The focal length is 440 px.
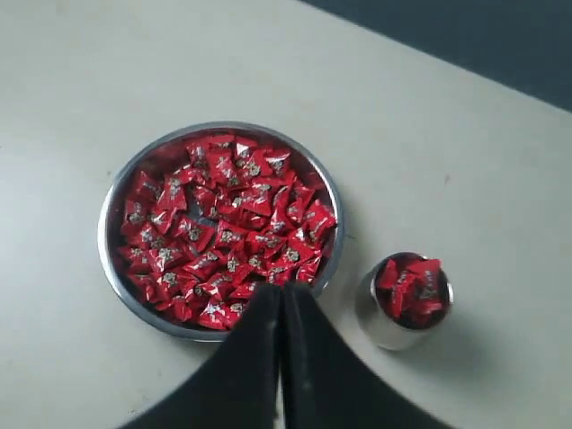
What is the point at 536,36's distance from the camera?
0.676 m

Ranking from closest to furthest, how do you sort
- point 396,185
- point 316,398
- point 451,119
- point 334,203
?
1. point 316,398
2. point 334,203
3. point 396,185
4. point 451,119

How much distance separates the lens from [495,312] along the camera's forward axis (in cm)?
45.0

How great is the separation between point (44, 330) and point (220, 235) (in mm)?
180

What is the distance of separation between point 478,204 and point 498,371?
7.03 inches

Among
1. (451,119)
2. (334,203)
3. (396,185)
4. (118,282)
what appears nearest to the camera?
(118,282)

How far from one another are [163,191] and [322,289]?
19.8 cm

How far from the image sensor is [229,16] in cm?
62.2

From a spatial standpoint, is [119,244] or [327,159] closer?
[119,244]

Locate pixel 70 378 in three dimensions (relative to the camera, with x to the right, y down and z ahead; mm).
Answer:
(-188, 143, 397)

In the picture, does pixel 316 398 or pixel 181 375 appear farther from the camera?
pixel 181 375

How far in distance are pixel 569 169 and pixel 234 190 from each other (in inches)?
15.86

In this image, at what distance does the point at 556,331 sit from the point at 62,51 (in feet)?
2.150

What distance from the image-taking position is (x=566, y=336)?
1.456 feet

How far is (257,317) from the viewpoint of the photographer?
95mm

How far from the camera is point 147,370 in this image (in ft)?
1.327

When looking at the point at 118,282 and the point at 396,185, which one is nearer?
the point at 118,282

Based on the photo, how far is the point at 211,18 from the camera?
61.8 centimetres

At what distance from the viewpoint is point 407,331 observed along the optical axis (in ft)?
1.194

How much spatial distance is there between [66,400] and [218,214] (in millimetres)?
209

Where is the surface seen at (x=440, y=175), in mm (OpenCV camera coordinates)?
(181, -46, 521)

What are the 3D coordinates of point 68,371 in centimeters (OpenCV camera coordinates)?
(-19.1, 13.8, 40.0)

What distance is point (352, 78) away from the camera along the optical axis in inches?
22.94
